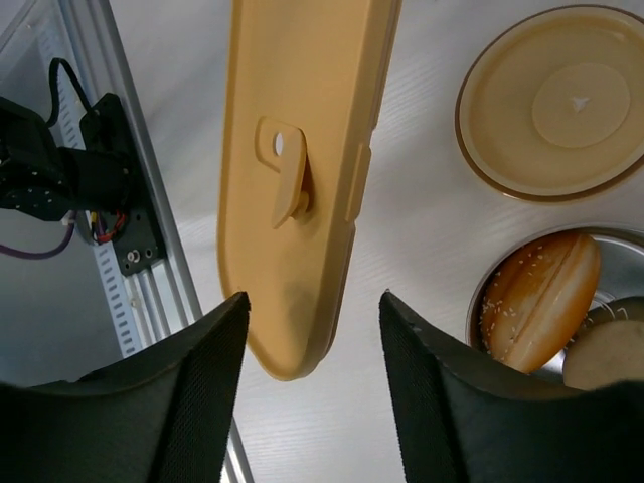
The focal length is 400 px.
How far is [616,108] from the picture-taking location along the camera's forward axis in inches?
8.34

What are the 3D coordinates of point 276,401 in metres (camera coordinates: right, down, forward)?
(-0.040, 0.139, 0.349)

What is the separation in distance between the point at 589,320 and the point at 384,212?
142 mm

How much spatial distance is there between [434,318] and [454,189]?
0.090 meters

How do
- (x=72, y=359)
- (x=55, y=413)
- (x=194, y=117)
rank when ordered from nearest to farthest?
(x=55, y=413)
(x=194, y=117)
(x=72, y=359)

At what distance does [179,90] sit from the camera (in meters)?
0.391

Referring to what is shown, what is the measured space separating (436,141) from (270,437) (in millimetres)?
287

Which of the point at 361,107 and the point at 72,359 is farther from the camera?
the point at 72,359

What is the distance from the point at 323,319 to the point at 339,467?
0.240 metres

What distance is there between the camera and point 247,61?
175mm

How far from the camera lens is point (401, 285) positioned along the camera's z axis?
287mm

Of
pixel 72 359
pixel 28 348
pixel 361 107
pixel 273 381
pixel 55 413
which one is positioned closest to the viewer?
pixel 55 413

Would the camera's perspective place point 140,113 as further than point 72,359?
No

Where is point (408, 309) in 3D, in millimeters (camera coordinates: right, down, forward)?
(27, 20, 124)

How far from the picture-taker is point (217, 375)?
10.5cm

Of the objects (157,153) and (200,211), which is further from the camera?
(157,153)

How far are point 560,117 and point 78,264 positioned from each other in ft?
1.728

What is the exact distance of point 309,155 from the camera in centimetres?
13.5

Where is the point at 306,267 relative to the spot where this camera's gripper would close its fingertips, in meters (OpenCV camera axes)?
(-0.002, -0.012, -0.009)

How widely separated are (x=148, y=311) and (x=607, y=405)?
0.448 meters

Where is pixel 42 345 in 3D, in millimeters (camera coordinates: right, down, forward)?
(-391, 141, 546)

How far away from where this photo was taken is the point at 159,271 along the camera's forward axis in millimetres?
416

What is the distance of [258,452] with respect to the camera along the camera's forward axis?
1.188 ft

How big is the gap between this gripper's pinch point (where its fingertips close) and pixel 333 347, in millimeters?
180

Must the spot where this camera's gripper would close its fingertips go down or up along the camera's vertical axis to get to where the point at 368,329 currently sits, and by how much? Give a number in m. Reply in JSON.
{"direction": "down", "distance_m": 0.044}

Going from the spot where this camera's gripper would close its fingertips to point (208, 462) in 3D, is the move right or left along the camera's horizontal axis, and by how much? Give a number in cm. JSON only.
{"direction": "left", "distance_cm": 2.4}

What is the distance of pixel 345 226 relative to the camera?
12.4cm
